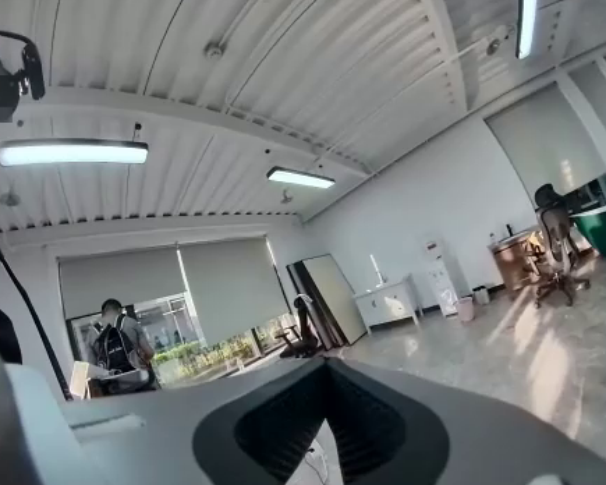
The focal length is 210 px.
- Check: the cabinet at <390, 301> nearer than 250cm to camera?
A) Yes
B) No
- B
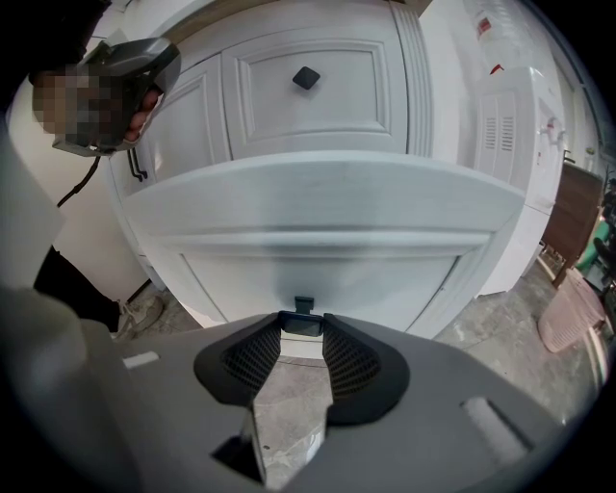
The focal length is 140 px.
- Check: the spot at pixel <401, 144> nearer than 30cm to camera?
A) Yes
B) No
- A
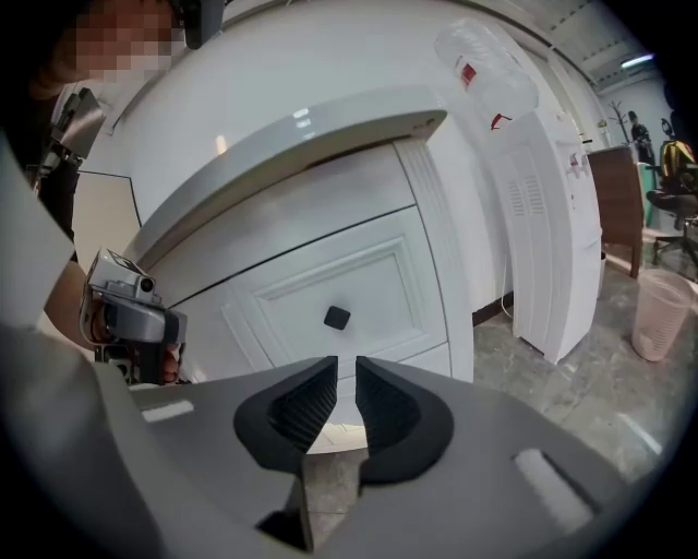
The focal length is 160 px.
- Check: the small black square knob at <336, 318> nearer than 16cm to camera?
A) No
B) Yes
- A
